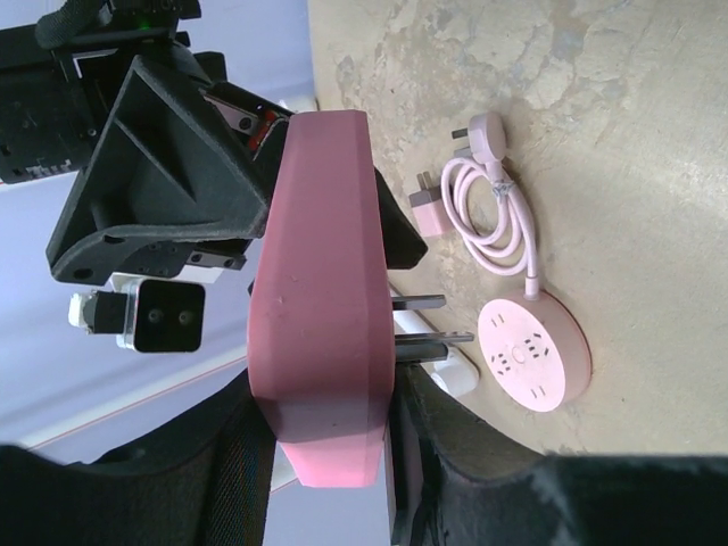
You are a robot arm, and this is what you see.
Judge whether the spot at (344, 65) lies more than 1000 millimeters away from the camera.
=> Nope.
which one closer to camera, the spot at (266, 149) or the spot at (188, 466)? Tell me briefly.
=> The spot at (188, 466), I think.
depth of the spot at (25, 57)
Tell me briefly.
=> 224 millimeters from the camera.
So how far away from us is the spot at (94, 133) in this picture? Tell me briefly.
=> The spot at (94, 133) sits about 241 millimeters away.
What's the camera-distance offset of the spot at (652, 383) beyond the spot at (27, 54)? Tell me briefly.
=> The spot at (652, 383) is 100 millimeters farther back.
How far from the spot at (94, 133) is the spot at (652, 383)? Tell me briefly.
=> Best guess: 368 millimeters.
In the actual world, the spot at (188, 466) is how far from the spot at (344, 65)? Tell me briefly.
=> That's roughly 571 millimeters.
